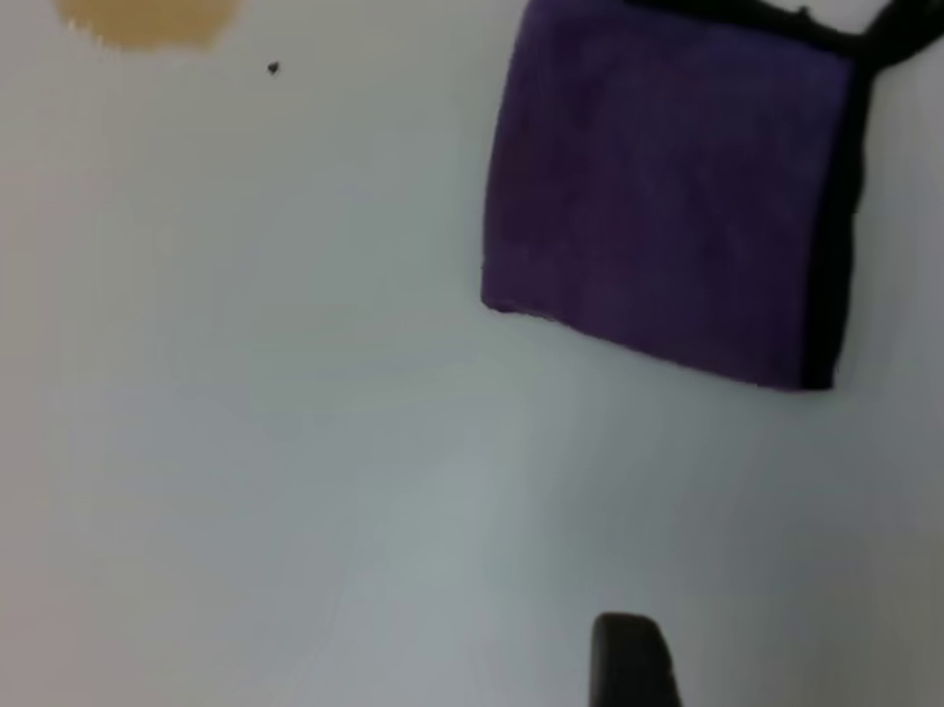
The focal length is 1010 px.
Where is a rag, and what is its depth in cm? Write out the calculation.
Position in the image: (672, 192)
Opposite edges: (504, 98), (860, 193)
Apparent size = √((860 - 504)² + (193 - 98)²) = 368 px
True size ≈ 11.7 cm
Distance = focal length · true size / apparent size = 1010 · 11.7 / 368 = 32.1 cm
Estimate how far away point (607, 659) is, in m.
0.11
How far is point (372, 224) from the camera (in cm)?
33.9
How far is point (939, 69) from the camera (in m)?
0.33
